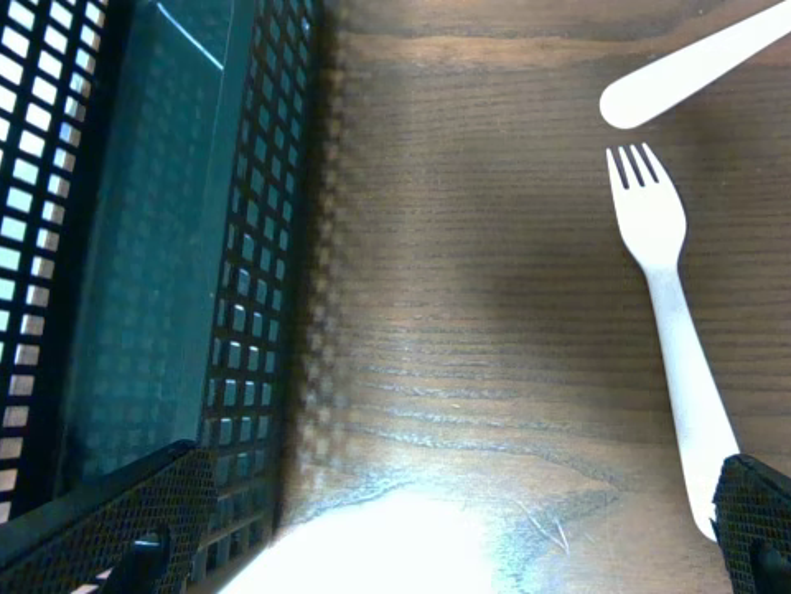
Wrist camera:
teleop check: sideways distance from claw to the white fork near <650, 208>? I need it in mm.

For the white fork near <650, 208>: 75 mm right.

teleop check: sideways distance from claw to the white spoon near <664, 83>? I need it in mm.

For the white spoon near <664, 83>: 88 mm right.

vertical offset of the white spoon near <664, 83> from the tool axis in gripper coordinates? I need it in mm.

Move 59 mm up.

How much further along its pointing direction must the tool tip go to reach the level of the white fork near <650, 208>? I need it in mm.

The white fork near <650, 208>: 137 mm.

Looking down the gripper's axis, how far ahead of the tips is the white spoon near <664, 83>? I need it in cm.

Around 17.6 cm forward.

